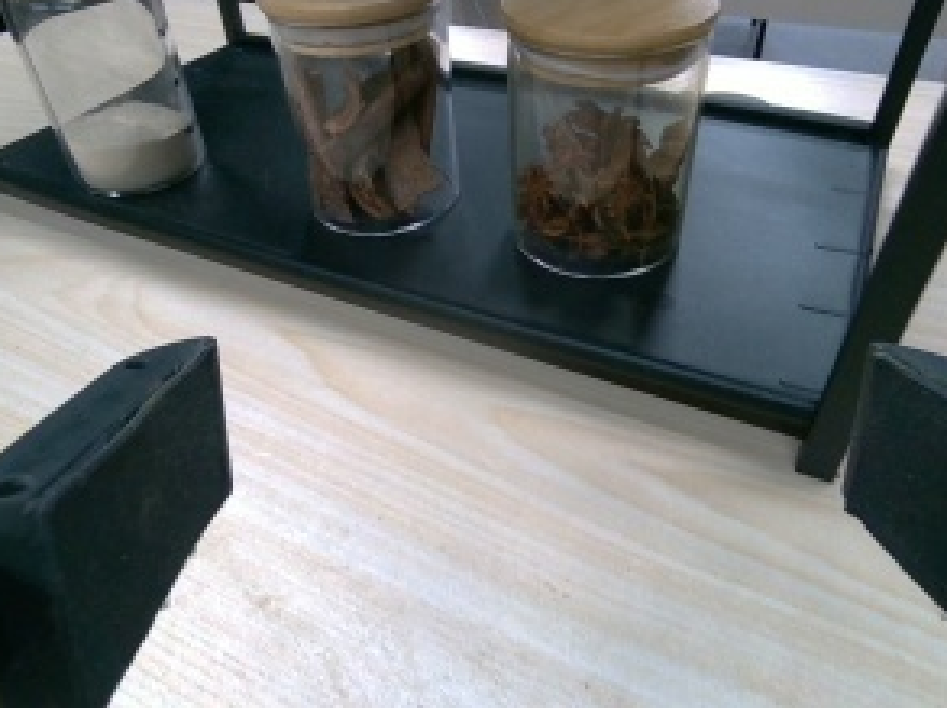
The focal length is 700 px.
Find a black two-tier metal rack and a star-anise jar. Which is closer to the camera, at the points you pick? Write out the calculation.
Black two-tier metal rack: pixel (738, 331), depth ≈ 22.7 cm
Star-anise jar: pixel (609, 27), depth ≈ 20.3 cm
Depths: 20.3 < 22.7
Closer to the camera: star-anise jar
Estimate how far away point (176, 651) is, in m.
0.17
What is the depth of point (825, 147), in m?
0.32
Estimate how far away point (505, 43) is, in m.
0.48
